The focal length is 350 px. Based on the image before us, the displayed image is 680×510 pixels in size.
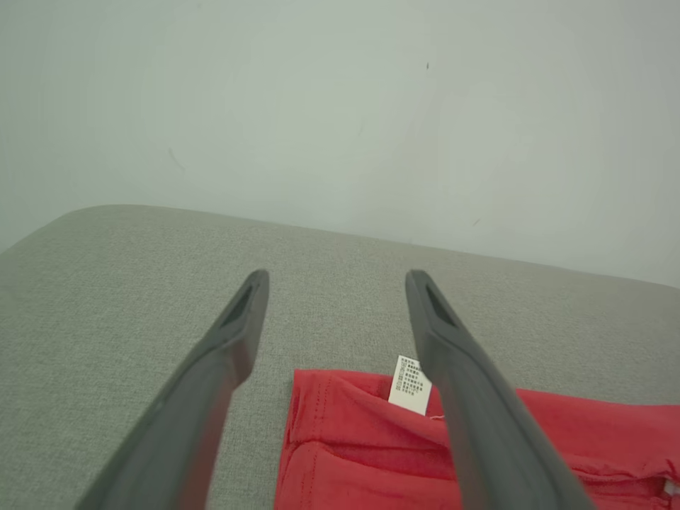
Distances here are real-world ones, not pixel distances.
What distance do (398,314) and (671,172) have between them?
69.1 cm

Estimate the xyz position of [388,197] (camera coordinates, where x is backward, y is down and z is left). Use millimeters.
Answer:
(-643, -106, -87)

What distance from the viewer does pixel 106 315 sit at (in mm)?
274

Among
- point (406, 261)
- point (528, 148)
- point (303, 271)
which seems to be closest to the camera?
point (303, 271)

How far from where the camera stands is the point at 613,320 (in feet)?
1.371

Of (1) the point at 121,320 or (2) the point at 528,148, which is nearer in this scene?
(1) the point at 121,320

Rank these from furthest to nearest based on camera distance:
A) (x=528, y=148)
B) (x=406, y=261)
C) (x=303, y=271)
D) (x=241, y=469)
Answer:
1. (x=528, y=148)
2. (x=406, y=261)
3. (x=303, y=271)
4. (x=241, y=469)

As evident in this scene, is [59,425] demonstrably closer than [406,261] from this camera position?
Yes

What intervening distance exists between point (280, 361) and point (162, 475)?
21.4 centimetres

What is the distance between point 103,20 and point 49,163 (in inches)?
10.36

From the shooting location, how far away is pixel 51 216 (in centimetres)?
62.9

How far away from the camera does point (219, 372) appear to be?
0.075 meters

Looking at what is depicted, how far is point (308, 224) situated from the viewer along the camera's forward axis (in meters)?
0.660

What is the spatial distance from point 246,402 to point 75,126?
591mm

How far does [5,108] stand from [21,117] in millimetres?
28

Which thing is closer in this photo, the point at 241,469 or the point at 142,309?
the point at 241,469

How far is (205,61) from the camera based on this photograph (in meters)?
0.521

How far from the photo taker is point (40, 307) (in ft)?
0.898

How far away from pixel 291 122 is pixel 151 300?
0.386m

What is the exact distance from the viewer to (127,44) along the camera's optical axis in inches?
19.81

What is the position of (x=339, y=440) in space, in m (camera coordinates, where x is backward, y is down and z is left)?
(-0.204, 0.108, 0.001)

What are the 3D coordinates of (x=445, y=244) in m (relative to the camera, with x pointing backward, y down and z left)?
(-0.701, -0.020, -0.208)

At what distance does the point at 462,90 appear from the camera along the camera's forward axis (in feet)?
1.840
